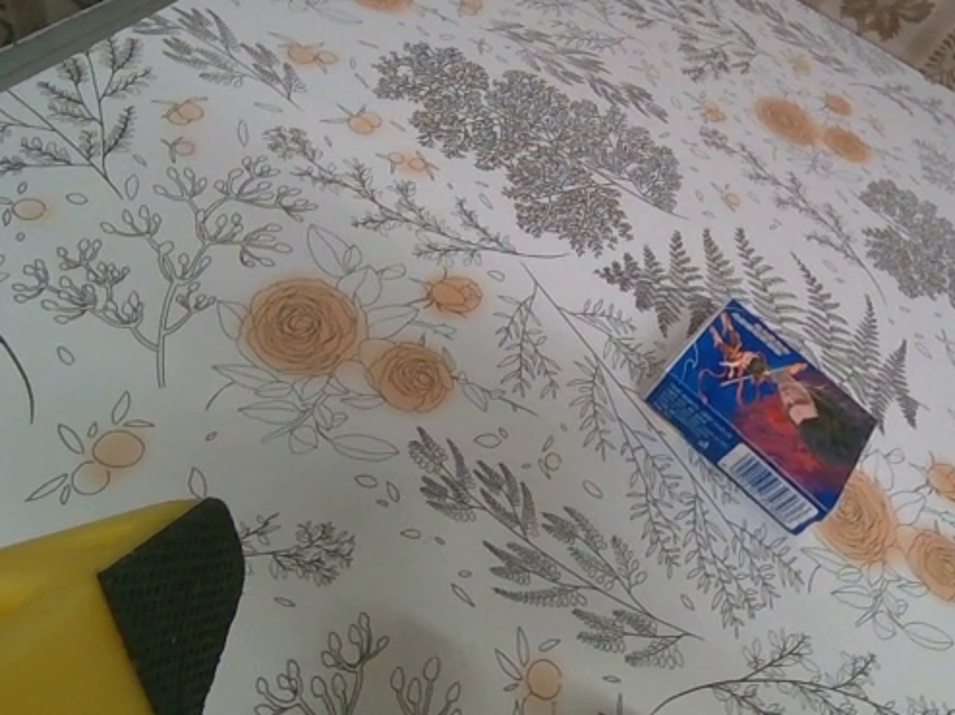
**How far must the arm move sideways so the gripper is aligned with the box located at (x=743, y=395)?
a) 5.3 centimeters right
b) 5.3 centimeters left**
a

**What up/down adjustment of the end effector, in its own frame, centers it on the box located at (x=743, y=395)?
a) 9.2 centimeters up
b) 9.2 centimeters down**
b

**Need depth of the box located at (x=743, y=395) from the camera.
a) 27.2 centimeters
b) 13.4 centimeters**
a

